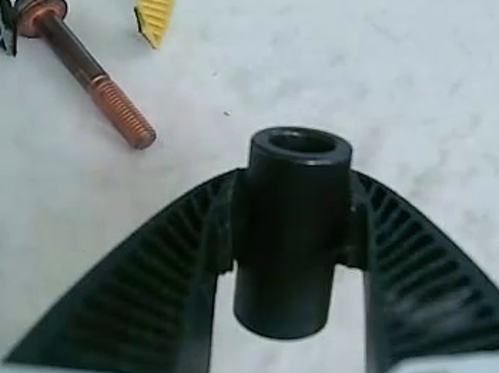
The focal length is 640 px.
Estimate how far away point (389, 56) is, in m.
0.28
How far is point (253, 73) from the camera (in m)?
0.26
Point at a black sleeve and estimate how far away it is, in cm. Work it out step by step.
Pixel: (291, 164)
Edges: (296, 127), (296, 339)
Apparent size = 339 - 127 = 212 px
Real size ≈ 4.3 cm
Depth = focal length · real size / apparent size = 640 · 4.3 / 212 = 13.0 cm
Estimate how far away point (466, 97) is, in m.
0.27
